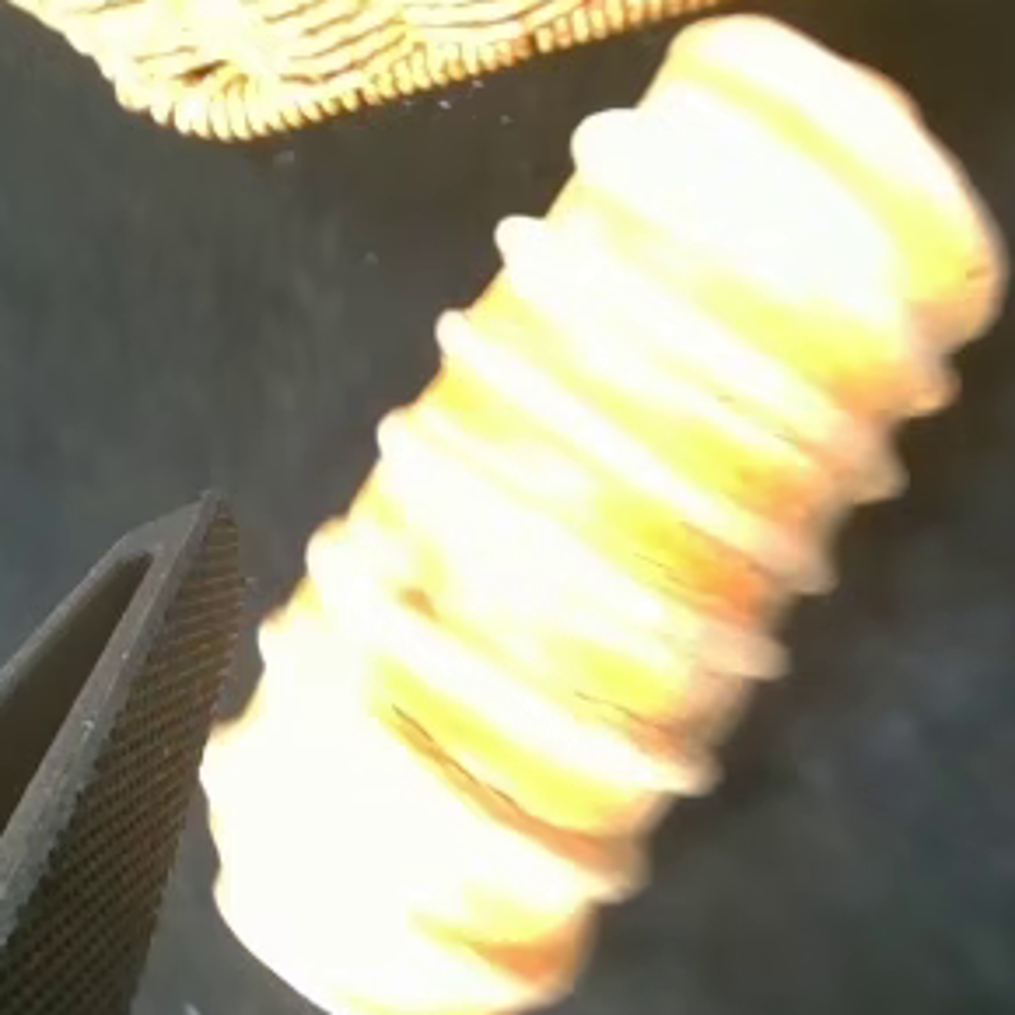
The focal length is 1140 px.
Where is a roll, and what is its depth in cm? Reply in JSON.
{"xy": [610, 628], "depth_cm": 14.0}
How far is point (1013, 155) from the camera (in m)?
0.157
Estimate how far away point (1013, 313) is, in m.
0.160
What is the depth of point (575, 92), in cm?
16.6
